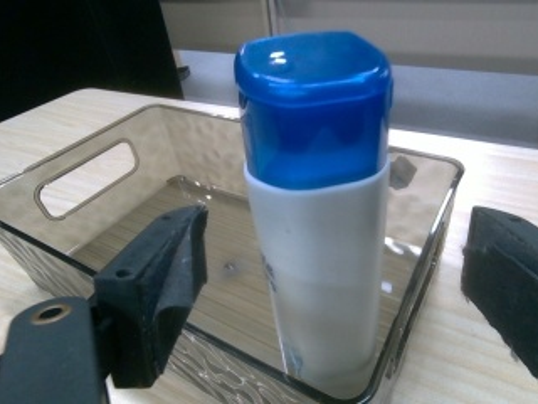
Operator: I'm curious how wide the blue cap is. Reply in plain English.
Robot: In reality, the blue cap is 3.0 centimetres wide.
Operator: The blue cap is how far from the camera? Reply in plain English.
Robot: The camera depth at the blue cap is 6.7 centimetres.
